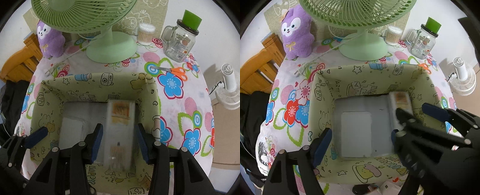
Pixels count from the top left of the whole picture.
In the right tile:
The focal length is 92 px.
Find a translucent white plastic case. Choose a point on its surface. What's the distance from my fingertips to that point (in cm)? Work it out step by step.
Where the fingertips would meet: at (360, 128), depth ≈ 13.1 cm
Translucent white plastic case: at (356, 133), depth ≈ 14.8 cm
Forward = object depth − fingertip depth = 14.8 − 13.1 = 1.7 cm
Right of the fingertips ≈ -0.7 cm
Down from the fingertips ≈ 1.3 cm
Total distance = √(forward² + right² + down²) = √(1.7² + (-0.7)² + 1.3²) = 2.3 cm
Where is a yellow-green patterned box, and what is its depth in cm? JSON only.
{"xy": [374, 78], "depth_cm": 14.6}
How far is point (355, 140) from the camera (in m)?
0.145
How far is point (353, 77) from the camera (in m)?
0.137
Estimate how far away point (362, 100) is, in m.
0.203
